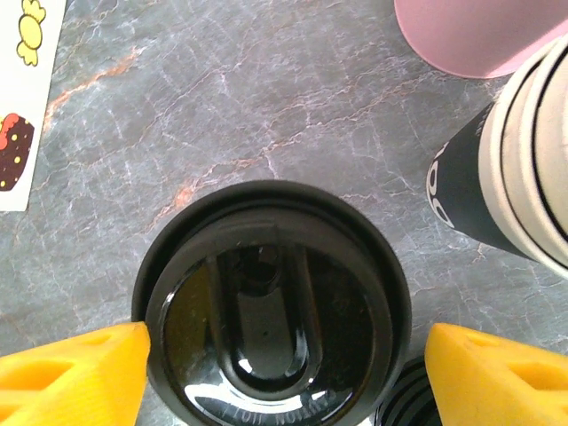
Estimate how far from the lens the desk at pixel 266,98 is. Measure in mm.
Looks like 228 millimeters.
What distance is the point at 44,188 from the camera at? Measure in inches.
It's 9.4 inches away.
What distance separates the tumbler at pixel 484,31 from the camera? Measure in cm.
Close to 17.3 centimeters.
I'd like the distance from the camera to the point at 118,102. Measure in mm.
Roughly 236 millimeters.
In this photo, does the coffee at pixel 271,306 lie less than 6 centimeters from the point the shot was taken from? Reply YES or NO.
NO
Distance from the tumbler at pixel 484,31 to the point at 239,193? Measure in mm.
Around 156 millimeters.
